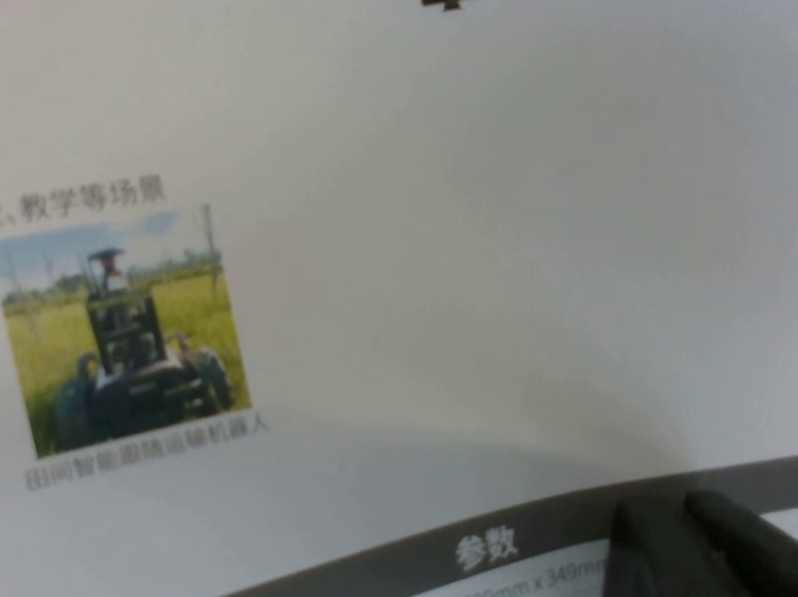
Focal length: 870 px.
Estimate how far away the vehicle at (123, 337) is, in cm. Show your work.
Real size ~ 2.6 cm
Edges: (102, 250), (146, 430)
Size in pixels = sqrt((146 - 102)**2 + (430 - 250)**2) = 185 px
Depth = focal length * real size / size in pixels = 870 * 2.6 / 185 = 12.2 cm
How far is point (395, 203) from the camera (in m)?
0.13
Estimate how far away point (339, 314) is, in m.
0.13
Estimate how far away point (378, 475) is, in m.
0.13
